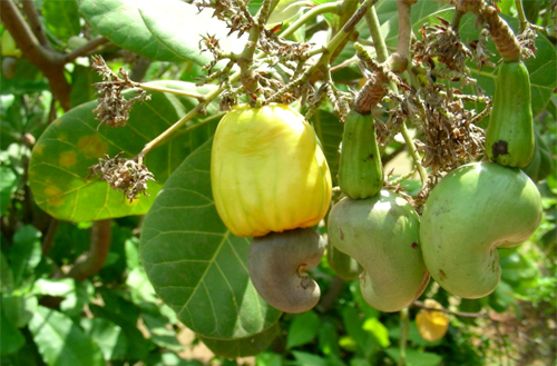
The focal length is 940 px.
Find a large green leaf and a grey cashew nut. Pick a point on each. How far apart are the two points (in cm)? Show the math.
Large green leaf: pixel (201, 257), depth ≈ 44.3 cm
Grey cashew nut: pixel (286, 268), depth ≈ 34.5 cm
Difference across the image ≈ 4.0 cm
Depth difference = 44.3 - 34.5 = 9.8 cm
Straight-line distance = sqrt(difference across the image^2 + depth difference^2) = sqrt(4.0^2 + 9.8^2) = 10.6 cm
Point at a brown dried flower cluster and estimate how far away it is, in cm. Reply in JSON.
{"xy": [447, 129], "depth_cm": 32.1}
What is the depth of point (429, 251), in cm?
31.3
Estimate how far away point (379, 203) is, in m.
0.331
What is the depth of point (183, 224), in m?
0.445
